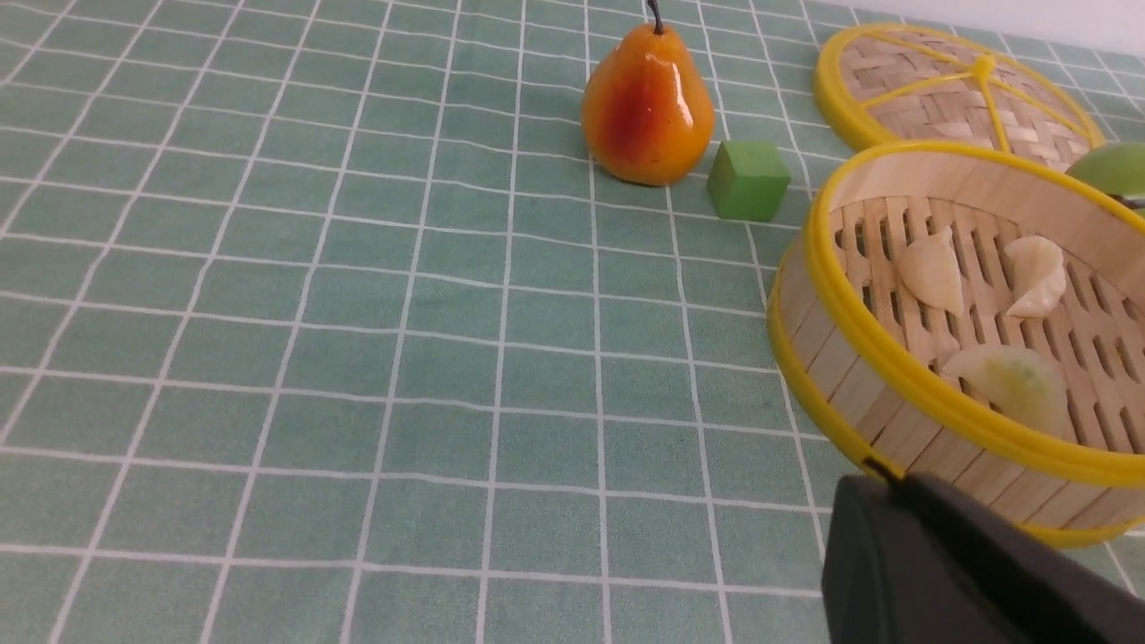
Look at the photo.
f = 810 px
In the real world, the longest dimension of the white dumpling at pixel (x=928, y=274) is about 4cm.
